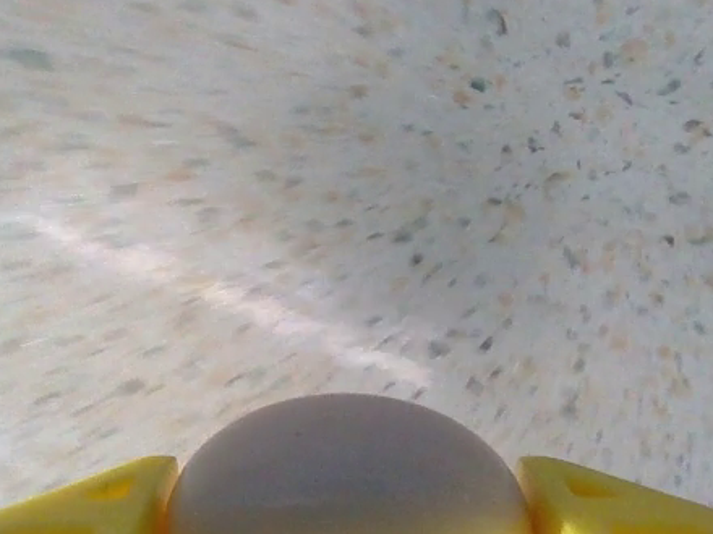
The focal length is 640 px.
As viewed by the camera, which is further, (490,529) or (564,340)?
(564,340)

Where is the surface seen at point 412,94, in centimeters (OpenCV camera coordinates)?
(1.0, -3.1, 11.3)

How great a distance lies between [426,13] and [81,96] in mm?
66

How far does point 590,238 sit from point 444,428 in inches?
2.26

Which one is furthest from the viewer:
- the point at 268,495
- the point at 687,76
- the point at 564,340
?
the point at 564,340

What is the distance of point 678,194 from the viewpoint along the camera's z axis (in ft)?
0.380

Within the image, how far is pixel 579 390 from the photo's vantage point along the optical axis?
0.135 m

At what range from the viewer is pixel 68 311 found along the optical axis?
5.47 inches

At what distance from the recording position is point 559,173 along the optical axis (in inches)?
4.57

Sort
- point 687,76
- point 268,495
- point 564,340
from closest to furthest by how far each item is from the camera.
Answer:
1. point 268,495
2. point 687,76
3. point 564,340

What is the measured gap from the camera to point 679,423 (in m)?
0.136

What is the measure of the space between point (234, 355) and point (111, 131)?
0.176ft

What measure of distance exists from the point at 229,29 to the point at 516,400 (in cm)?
9.5

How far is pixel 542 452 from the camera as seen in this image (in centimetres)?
14.3

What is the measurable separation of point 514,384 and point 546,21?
7.3 centimetres

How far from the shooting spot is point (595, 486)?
0.081 meters

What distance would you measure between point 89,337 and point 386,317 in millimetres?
67

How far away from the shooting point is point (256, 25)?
0.110 meters

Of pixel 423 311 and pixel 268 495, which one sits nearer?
pixel 268 495

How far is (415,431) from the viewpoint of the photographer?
7.8cm

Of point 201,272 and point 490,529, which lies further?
point 201,272

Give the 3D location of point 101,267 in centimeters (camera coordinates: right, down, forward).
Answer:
(-5.4, 0.0, 13.4)

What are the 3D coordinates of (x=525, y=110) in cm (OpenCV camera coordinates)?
(3.0, -2.8, 11.2)
